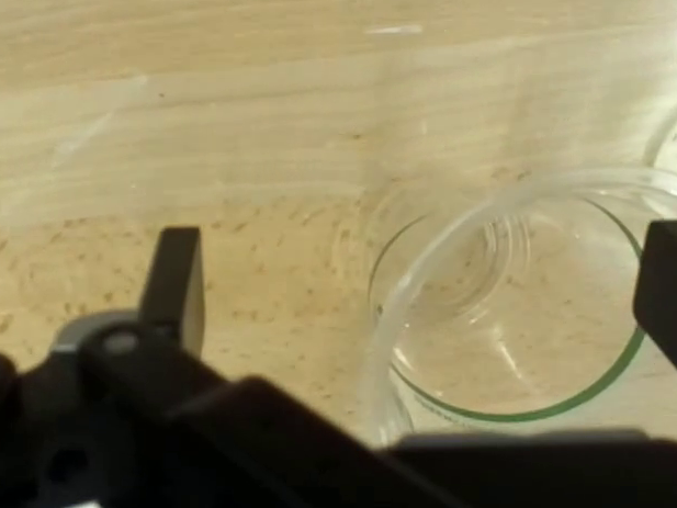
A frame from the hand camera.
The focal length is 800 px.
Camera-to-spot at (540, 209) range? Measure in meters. 0.263 meters or so.
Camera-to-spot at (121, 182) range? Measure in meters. 0.242 meters or so.
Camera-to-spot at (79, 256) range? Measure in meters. 0.245 meters or so.
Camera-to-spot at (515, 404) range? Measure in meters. 0.277 meters or so.
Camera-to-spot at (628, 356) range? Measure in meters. 0.279 meters or so.
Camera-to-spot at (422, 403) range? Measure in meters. 0.272 meters or so.
